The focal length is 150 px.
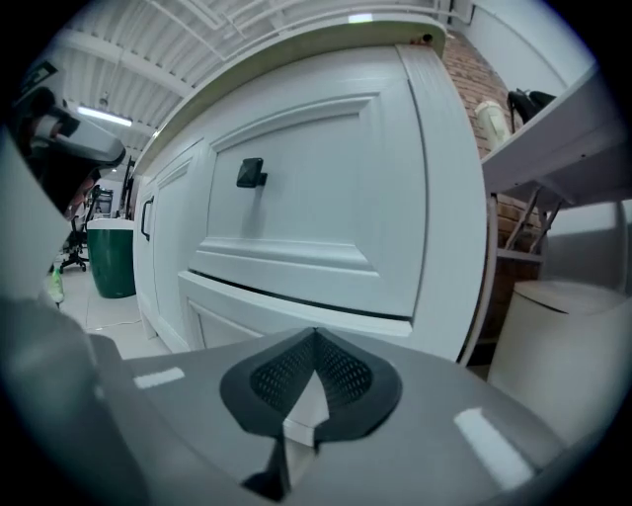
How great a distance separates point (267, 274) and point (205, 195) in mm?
149

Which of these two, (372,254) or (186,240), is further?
(186,240)

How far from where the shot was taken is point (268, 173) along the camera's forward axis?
13.4cm

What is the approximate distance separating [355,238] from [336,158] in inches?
2.70

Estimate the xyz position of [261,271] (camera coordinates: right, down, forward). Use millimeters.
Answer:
(-54, 16, 139)

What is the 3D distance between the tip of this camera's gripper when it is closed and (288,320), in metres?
0.031

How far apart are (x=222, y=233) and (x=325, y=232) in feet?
0.416

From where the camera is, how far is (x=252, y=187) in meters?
0.128

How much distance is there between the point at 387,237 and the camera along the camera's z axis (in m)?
0.100

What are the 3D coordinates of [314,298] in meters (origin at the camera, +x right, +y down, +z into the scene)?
(-0.002, 0.037, 0.121)

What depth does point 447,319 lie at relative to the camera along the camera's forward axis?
0.085m

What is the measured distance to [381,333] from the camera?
0.328 ft

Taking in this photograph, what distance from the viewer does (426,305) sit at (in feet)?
0.298

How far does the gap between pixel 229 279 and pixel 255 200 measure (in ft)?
0.306

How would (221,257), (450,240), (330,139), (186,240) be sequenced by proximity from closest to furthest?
1. (450,240)
2. (330,139)
3. (221,257)
4. (186,240)

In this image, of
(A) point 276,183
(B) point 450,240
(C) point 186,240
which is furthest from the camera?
(C) point 186,240

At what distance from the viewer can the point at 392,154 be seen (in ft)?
0.309

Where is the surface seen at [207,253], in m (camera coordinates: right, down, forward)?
(-0.142, -0.001, 0.169)

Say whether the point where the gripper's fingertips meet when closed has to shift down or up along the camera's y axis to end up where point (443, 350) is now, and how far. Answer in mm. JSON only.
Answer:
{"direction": "down", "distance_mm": 23}

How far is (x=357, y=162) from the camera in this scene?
0.104 m

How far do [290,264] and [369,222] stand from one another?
0.072 m

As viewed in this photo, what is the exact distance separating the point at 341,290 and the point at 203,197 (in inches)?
8.45

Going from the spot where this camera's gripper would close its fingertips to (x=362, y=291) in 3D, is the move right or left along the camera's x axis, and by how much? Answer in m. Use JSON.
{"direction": "right", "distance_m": 0.041}

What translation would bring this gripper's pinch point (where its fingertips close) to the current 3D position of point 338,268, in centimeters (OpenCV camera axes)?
(2.3, -4.2, 0.7)

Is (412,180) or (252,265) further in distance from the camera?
(252,265)

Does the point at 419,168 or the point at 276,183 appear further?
the point at 276,183

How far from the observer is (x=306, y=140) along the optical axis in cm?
11.8
